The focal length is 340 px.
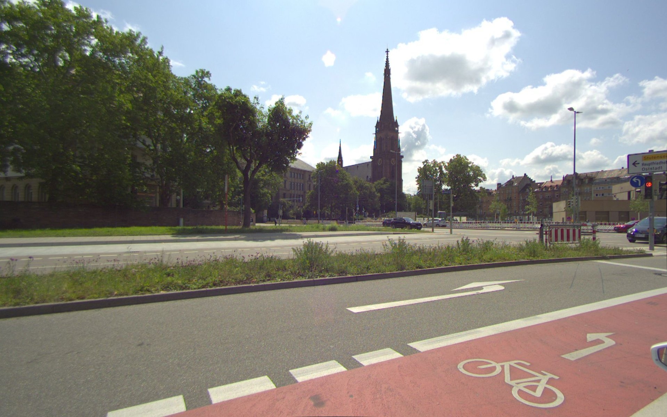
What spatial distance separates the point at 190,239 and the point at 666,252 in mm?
21341

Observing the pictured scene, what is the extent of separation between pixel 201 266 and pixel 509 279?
21.4 feet

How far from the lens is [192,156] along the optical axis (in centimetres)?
4115

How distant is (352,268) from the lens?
299 inches

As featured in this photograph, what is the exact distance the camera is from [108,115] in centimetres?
2707

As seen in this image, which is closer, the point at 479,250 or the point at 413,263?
the point at 413,263

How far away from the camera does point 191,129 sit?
39.7m

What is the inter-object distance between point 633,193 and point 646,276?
59.6 meters

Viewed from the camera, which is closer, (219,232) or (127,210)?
(219,232)

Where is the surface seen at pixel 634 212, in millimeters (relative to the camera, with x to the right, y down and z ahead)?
(46431, 249, 53141)

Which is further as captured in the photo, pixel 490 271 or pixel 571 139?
pixel 571 139

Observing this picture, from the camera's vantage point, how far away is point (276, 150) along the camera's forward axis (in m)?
27.3

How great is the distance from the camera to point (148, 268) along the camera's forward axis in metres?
6.86

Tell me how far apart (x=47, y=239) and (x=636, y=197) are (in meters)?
63.7

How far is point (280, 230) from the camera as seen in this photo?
73.0ft

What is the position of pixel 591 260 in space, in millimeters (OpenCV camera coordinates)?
(8030, 1504, 10742)

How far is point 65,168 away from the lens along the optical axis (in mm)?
29867

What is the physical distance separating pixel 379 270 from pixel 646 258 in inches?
419

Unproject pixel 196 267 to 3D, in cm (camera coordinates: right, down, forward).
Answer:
(-276, 106, 676)

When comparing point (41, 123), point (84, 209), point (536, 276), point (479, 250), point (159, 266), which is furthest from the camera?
point (84, 209)

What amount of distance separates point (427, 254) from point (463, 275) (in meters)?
1.74

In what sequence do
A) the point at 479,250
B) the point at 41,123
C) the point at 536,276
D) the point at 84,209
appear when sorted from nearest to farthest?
the point at 536,276 → the point at 479,250 → the point at 41,123 → the point at 84,209

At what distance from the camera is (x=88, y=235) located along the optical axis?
1719 centimetres
